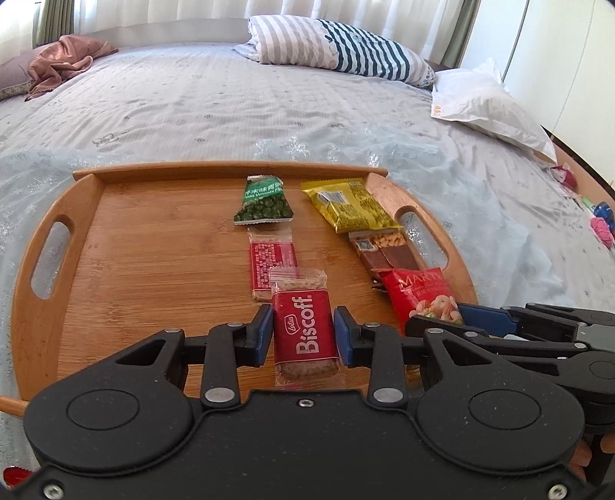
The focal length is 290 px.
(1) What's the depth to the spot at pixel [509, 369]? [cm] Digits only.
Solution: 6.0
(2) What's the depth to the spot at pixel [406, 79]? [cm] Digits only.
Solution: 112.9
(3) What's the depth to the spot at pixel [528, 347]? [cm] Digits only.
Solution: 9.6
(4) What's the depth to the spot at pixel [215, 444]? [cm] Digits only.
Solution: 4.4
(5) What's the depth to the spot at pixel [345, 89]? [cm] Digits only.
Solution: 78.6
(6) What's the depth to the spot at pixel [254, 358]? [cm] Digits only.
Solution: 9.7
